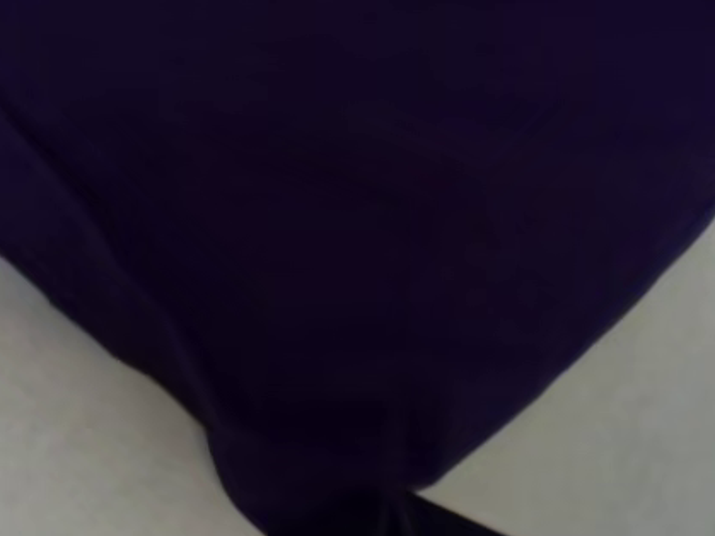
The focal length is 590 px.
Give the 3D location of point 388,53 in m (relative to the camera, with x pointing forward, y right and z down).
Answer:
(0.115, 0.006, -0.044)

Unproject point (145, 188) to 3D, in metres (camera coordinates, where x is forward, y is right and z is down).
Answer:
(0.107, -0.040, -0.016)

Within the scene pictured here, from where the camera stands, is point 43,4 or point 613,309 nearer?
point 43,4

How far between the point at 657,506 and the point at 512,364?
0.312ft

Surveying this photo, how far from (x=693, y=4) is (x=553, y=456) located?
0.136m

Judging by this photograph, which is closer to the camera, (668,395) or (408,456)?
(408,456)

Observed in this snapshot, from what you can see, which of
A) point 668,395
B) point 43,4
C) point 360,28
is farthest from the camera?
point 668,395

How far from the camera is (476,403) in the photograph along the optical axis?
0.444 feet

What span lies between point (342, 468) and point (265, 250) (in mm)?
51

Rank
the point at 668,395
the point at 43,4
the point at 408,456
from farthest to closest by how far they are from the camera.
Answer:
the point at 668,395, the point at 408,456, the point at 43,4

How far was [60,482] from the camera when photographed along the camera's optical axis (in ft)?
0.362

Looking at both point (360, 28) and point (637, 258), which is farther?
point (637, 258)

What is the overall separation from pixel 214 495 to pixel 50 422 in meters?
0.040

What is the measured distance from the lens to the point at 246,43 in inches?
4.15

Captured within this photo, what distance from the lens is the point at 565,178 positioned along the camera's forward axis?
132 millimetres

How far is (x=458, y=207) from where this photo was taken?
0.126 meters

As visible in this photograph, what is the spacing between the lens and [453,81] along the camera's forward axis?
12.0 centimetres

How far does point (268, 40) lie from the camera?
10.7cm

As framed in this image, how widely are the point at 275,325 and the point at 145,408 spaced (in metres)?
0.032

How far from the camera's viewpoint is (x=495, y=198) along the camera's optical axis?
0.128 m

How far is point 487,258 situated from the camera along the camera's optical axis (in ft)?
0.427

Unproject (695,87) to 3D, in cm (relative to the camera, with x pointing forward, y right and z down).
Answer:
(13.8, 9.1, -5.3)

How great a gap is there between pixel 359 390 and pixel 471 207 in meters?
0.047
